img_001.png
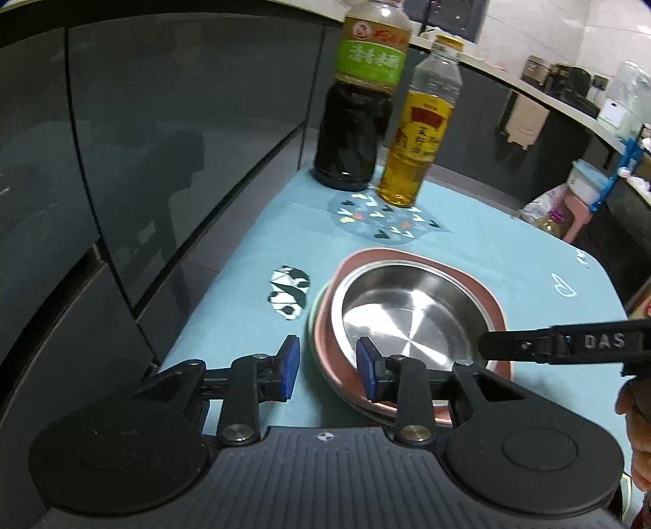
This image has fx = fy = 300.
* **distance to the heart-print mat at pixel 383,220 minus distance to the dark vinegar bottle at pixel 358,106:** 4.5 cm
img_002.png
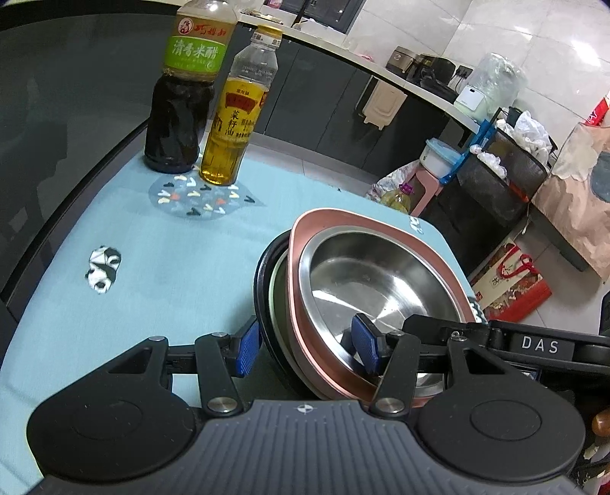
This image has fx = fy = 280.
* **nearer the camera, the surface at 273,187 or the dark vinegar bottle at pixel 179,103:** the dark vinegar bottle at pixel 179,103
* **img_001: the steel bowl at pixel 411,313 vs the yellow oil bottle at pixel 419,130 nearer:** the steel bowl
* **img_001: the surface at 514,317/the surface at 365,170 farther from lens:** the surface at 365,170
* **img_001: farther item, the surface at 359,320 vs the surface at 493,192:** the surface at 493,192
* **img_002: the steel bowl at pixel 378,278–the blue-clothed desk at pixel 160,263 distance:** 19.4 cm
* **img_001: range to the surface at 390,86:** 27.9 cm
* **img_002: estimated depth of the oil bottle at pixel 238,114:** 30.3 cm
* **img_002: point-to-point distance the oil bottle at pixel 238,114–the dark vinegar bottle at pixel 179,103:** 7.5 cm
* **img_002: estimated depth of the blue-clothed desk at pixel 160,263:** 24.6 cm
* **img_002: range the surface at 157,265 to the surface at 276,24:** 154.1 cm
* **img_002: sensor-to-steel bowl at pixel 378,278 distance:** 21.0 cm
